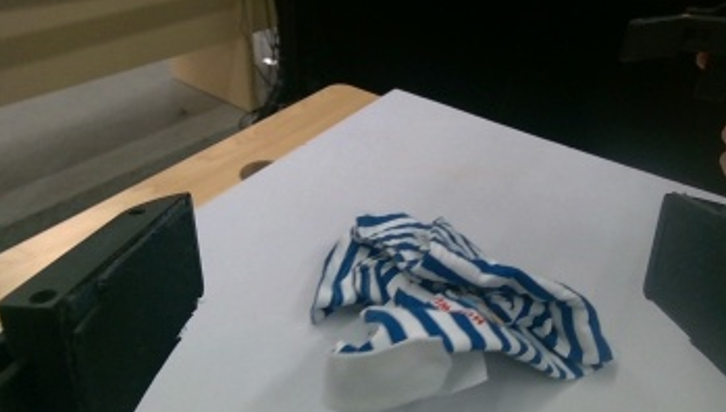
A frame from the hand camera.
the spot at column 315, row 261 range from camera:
37.4 cm
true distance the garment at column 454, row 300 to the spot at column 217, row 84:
201.4 cm
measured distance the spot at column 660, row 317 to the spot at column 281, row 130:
44.6 cm
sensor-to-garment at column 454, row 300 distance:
26.9 cm
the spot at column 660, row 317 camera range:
34.2 cm
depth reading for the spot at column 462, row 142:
53.3 cm
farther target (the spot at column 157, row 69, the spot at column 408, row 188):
the spot at column 157, row 69
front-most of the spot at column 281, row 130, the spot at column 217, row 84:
the spot at column 281, row 130
